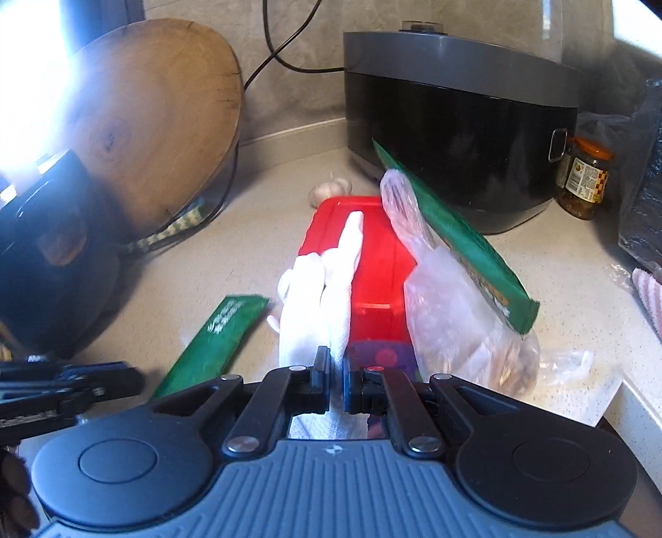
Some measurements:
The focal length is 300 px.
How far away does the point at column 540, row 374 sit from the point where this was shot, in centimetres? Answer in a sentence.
In camera coordinates, the point at column 540, row 374 has a depth of 20.6 centimeters.

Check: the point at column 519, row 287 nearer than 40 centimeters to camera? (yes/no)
Yes

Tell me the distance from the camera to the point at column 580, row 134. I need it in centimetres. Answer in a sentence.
By my estimate, the point at column 580, row 134 is 32.5 centimeters from the camera.

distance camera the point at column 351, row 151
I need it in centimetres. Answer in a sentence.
Measured from the camera, the point at column 351, row 151 is 44.5 centimeters away.

